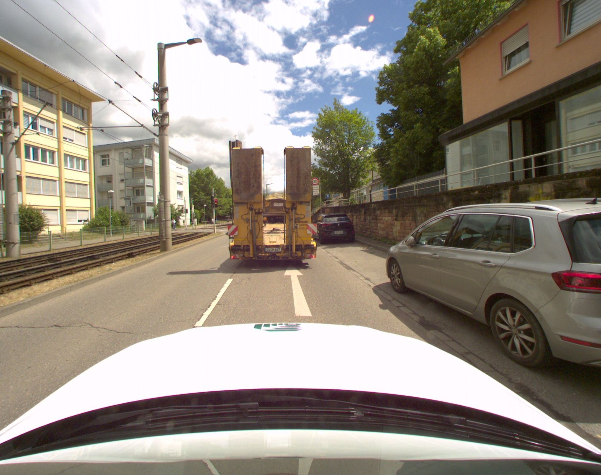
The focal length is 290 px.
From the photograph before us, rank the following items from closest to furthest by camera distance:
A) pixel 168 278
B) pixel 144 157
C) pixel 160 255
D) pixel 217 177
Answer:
pixel 168 278, pixel 160 255, pixel 144 157, pixel 217 177

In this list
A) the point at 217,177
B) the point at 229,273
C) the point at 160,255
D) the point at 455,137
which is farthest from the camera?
the point at 217,177

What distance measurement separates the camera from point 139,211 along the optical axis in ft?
146

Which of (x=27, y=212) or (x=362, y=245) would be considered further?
(x=27, y=212)

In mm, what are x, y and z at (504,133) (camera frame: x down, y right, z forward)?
(-3568, 6918, 10355)

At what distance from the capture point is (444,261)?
4.20m

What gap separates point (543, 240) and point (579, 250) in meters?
0.25

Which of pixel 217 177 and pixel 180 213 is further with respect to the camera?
pixel 217 177

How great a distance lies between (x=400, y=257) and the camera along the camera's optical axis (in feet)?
17.9

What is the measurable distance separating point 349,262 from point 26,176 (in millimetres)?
27010

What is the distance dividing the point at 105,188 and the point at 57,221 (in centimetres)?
2380

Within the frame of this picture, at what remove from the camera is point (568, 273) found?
2.71m

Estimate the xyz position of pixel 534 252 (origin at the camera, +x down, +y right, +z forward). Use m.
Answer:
(0.13, 2.15, 2.93)

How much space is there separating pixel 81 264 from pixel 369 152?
2114 cm

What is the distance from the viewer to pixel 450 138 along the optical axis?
42.3 ft

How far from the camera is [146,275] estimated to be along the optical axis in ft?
23.9

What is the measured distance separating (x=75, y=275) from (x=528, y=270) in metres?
9.57

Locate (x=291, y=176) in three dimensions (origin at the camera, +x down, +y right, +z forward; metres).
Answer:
(-1.74, -0.32, 8.18)

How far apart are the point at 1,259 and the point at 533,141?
21.6 meters

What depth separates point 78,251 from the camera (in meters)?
15.2

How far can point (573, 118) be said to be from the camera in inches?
329

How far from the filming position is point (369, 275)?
7255 mm

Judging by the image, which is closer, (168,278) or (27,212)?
(168,278)
